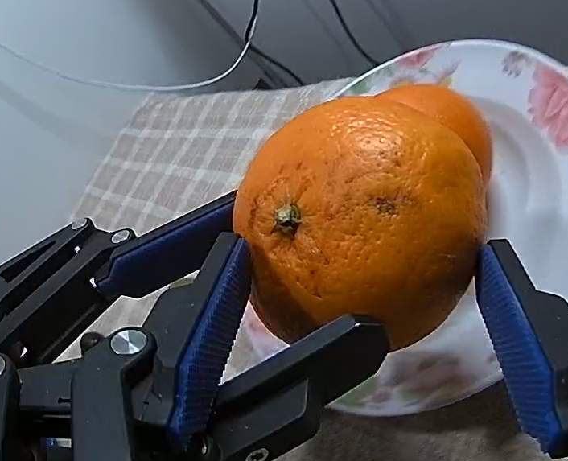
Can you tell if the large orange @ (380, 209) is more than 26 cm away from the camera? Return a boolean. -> False
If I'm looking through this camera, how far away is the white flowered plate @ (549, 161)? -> Around 17.5 cm.
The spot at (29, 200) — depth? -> Around 49.7 cm.
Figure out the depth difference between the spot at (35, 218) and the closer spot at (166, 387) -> Around 42.7 cm.
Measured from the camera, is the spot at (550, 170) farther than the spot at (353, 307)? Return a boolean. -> True
